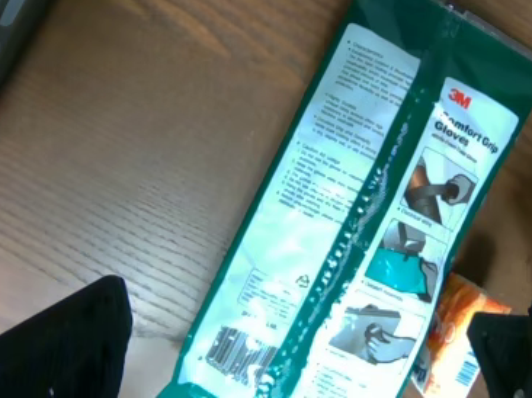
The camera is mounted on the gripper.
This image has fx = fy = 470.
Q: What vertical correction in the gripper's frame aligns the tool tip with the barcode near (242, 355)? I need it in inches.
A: 6.6 in down.
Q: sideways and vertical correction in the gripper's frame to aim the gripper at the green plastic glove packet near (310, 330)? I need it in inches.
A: 0.4 in to the left, 6.1 in down.
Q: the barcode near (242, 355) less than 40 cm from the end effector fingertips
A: Yes.
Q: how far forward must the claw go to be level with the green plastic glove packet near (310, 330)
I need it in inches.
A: Roughly 5.1 in.
